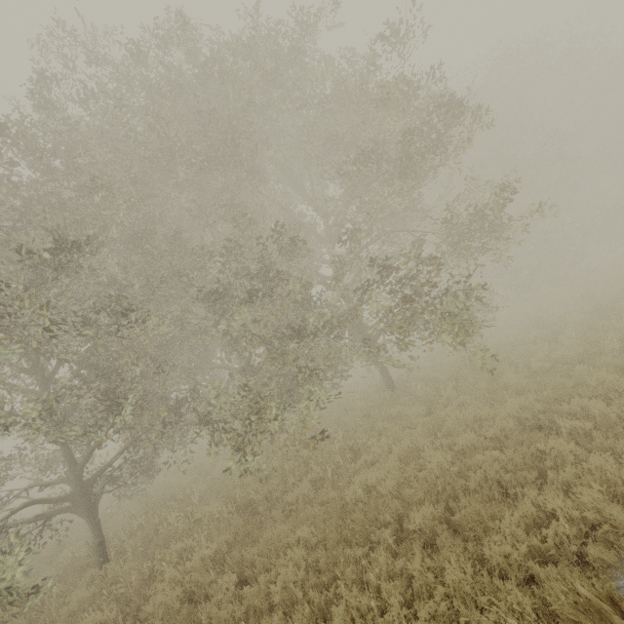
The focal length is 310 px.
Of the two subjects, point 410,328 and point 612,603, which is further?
point 410,328

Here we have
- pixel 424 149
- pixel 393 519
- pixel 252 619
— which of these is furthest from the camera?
pixel 424 149

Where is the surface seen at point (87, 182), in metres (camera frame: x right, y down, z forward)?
(-5.86, -3.37, 8.13)

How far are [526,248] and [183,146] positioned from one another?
21183mm

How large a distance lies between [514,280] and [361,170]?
50.7ft

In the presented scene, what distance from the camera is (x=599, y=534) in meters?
3.69

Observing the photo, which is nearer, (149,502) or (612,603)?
(612,603)

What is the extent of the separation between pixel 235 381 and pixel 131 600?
20.3 ft

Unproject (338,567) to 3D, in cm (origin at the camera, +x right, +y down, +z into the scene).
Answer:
(43, 406, 495)

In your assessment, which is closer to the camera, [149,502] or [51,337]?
[51,337]

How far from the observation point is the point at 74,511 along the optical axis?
26.5 feet

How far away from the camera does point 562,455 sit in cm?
528

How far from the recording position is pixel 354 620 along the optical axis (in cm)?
405

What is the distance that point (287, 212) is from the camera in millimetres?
12484

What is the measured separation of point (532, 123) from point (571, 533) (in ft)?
95.3

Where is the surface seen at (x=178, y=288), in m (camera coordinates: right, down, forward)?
(-3.45, -0.62, 8.09)

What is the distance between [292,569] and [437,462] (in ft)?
10.9

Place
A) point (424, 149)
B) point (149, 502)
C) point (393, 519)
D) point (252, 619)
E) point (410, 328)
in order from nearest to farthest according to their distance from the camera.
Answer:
1. point (252, 619)
2. point (393, 519)
3. point (410, 328)
4. point (424, 149)
5. point (149, 502)

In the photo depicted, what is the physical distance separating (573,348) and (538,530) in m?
7.07

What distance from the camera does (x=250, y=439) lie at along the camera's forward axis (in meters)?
7.51

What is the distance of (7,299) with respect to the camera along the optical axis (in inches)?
302

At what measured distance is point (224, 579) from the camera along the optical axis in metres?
5.43

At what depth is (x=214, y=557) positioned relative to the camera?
6375 mm
